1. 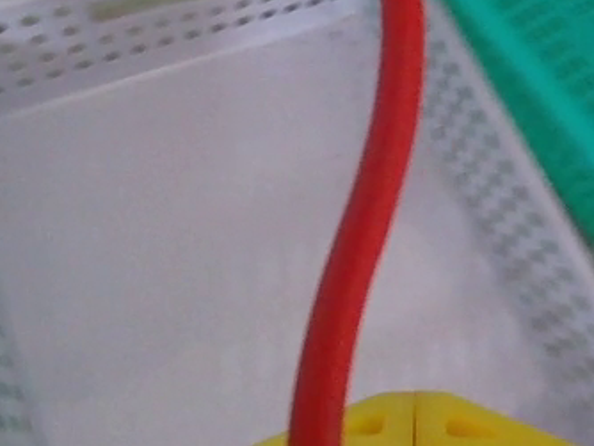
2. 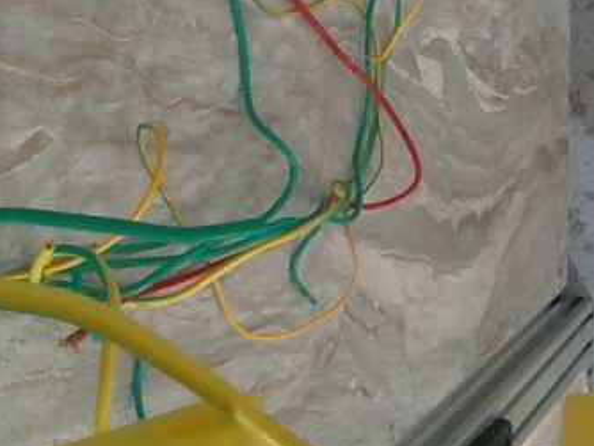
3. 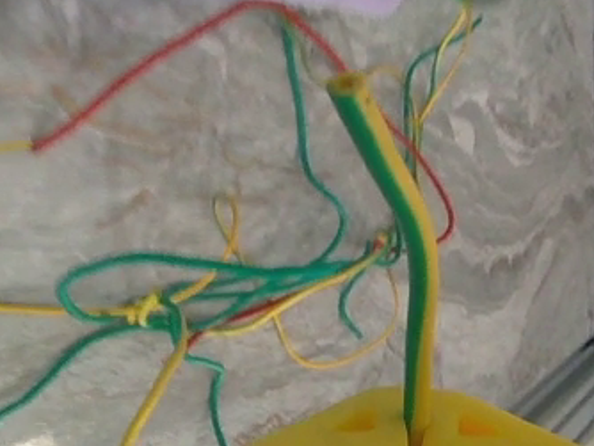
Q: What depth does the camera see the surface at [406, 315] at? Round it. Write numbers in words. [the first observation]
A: thirty-seven centimetres
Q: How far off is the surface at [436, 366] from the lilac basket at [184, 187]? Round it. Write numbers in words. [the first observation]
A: sixteen centimetres
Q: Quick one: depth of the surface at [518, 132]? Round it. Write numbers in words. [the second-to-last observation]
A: forty-eight centimetres
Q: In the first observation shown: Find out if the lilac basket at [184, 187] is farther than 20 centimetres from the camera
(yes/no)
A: yes
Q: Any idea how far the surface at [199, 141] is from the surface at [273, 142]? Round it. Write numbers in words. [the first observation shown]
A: four centimetres
